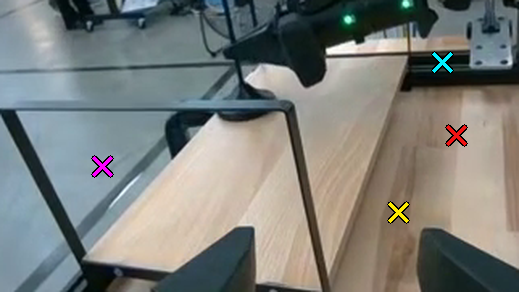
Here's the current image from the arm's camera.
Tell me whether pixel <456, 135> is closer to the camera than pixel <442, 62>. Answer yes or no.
yes
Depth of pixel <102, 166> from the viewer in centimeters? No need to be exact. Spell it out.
two hundred forty-eight centimetres
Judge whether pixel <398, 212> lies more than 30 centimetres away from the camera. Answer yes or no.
yes
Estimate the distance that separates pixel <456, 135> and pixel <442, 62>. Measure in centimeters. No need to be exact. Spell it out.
seventeen centimetres
